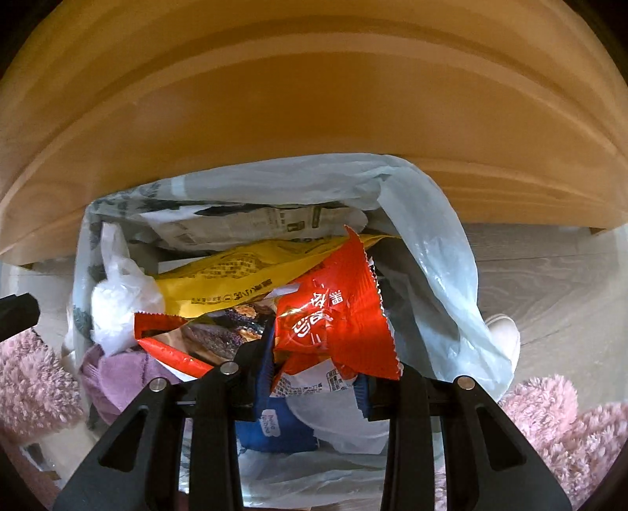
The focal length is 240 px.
Distance of the point at [231, 82] from the lens? Report lengths in mm. Number only. Answer: 65
Distance of the point at [440, 186] from the lens? Report lengths in mm. Number only. Answer: 147
Distance of the point at [492, 286] from the lens? Report lengths in mm. Number only. Answer: 281
Distance of the point at [246, 293] from the lens? Report lengths in mm. Number only. Answer: 138
Distance of the point at [245, 442] from the lens? Report lengths in mm. Number only. Answer: 129
Distance of the point at [471, 133] from the lens? Report lengths in mm. Number only. Answer: 90
distance camera the point at [344, 419]
Report lengths in mm. Number only. Answer: 111
Between the point at [231, 82] and the point at [245, 442], what's the distance? Report lengths in mm. Number only. Answer: 201
